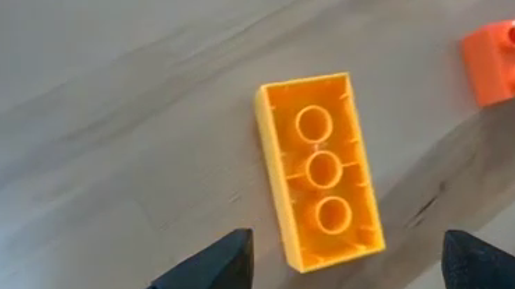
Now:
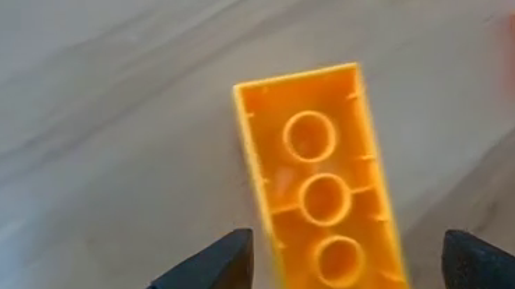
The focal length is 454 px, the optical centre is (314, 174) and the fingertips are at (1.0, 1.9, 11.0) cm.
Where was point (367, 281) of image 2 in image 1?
[352, 230]
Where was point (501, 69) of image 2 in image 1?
[449, 80]
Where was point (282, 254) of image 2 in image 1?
[292, 208]
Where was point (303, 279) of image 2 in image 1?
[307, 226]
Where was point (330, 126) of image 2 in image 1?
[328, 117]
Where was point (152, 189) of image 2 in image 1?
[188, 162]
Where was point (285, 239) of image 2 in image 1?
[295, 197]
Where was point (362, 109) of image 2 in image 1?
[351, 106]
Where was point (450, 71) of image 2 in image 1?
[412, 81]
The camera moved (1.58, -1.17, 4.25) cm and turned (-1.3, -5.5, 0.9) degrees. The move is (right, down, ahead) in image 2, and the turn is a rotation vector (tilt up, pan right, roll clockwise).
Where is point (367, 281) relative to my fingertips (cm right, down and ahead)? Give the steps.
In image 1: (352, 230)
Lens distortion: small
Without the rotation = (352, 230) rotated by (1.3, 5.5, -0.9) degrees = (397, 219)
Parallax in y = 219 − 281 = -62 px
Pixels from centre = 219 − 174 = 45 px
Depth = (focal length × move down − pixels from centre × move ahead) / parallax = (454 × (-1.17) − 45 × 4.25) / (-62) = (-531.18 − 191.25) / (-62) = -722.43 / (-62) = 11.7 cm
Right of the camera = (x − centre x) × depth / focal length = (367 − 314) × 11.7 / 454 = 1.4 cm
Down from the camera = (y − centre y) × depth / focal length = (281 − 174) × 11.7 / 454 = 2.8 cm
From the fingertips = (right, down, depth) − fingertips = (1.4, 2.8, 11.7) − (1.0, 1.9, 11.0) = (0.4, 0.9, 0.7) cm
Between the fingers? maybe
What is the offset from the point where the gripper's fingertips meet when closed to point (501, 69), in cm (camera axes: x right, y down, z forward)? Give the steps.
In image 1: (449, 80)
Lens distortion: small
Without the rotation = (449, 80) rotated by (1.3, 5.5, -0.9) degrees = (497, 63)
Parallax in y = 63 − 69 = -6 px, too small to triangulate
Estimated depth ≈ 14.7 cm
Right of the camera = (x − centre x) × depth / focal length = (501 − 314) × 14.7 / 454 = 6.1 cm
Down from the camera = (y − centre y) × depth / focal length = (69 − 174) × 14.7 / 454 = -3.4 cm
From the fingertips = (right, down, depth) − fingertips = (6.1, -3.4, 14.7) − (1.0, 1.9, 11.0) = (5.1, -5.3, 3.7) cm
Between the fingers? no
